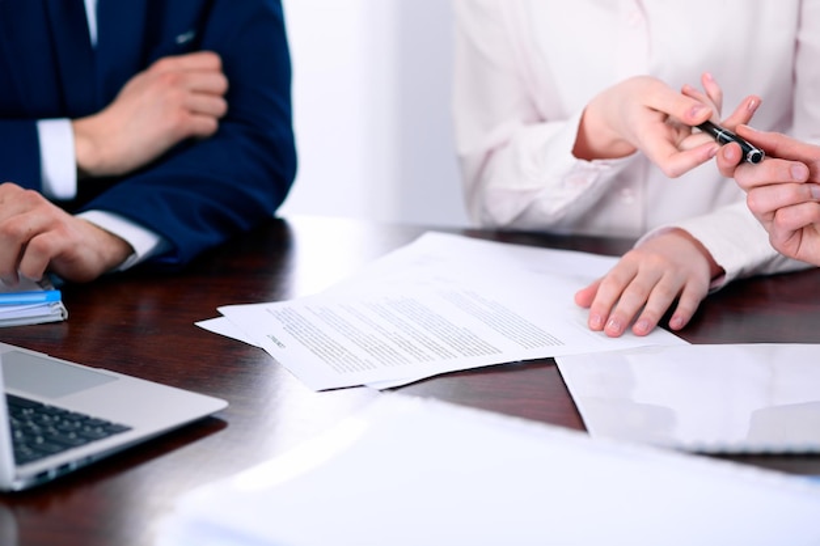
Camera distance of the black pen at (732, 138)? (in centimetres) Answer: About 128.1 cm
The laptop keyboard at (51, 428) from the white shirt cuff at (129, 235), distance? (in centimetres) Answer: About 42.1 cm
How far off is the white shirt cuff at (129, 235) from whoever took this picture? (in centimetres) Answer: About 142.7 cm
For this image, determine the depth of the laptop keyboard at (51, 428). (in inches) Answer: About 40.5 in
